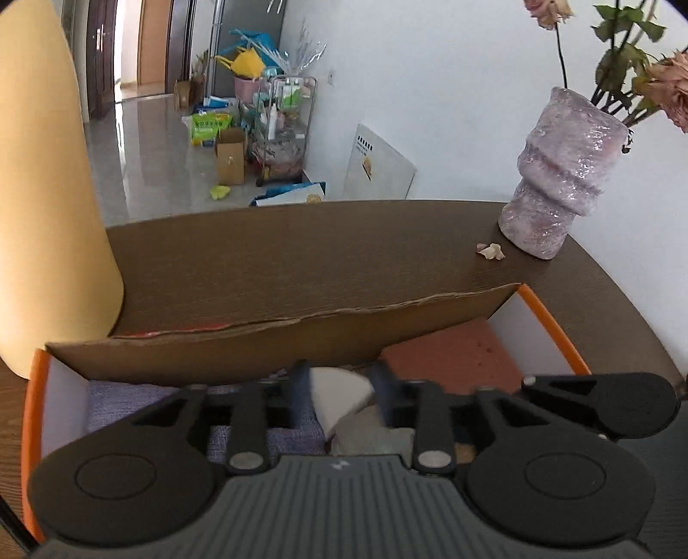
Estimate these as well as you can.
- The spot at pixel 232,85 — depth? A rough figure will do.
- Close to 208 centimetres.
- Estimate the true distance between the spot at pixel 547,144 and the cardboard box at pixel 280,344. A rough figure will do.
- About 40 centimetres apart.
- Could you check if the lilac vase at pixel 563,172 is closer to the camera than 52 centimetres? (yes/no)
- yes
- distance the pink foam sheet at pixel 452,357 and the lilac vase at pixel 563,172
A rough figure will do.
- ~30 centimetres
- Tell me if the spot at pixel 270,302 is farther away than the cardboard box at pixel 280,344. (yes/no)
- yes
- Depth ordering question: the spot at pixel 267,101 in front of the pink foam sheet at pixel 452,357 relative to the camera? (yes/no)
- no
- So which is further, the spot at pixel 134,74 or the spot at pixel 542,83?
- Probably the spot at pixel 134,74.
